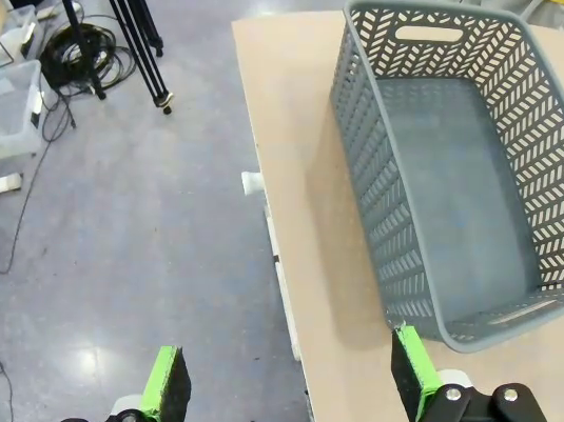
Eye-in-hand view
Which one is closer up, the point at (350, 79) or the gray basket at (455, 196)? Use a full sentence.
For the point at (350, 79) versus the gray basket at (455, 196), closer to the camera is the point at (350, 79).
What's the distance from my viewpoint to the point at (507, 128)? Use a full sentence.
The camera's distance to the point at (507, 128) comes out to 393 millimetres.
Which would the camera see as farther away: the point at (317, 217) or the point at (385, 179)? Use a full sentence.
Between the point at (385, 179) and the point at (317, 217), the one that lies farther from the camera is the point at (317, 217).
